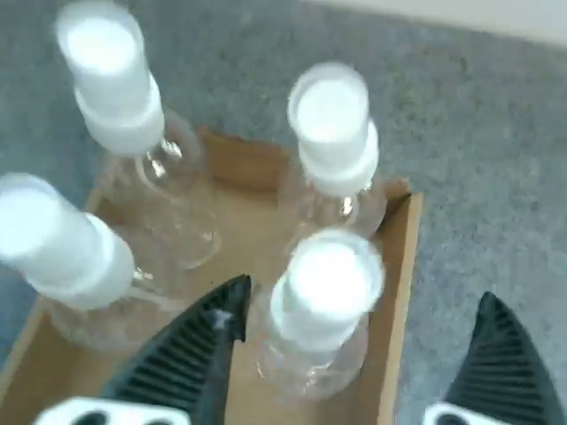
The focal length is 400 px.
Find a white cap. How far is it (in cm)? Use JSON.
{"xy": [69, 256], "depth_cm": 8.8}
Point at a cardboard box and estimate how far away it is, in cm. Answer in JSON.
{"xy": [48, 369], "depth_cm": 17.7}
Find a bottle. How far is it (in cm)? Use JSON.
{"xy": [154, 176], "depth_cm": 14.1}
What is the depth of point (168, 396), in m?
0.078
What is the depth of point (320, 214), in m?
0.138
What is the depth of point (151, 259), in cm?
13.2
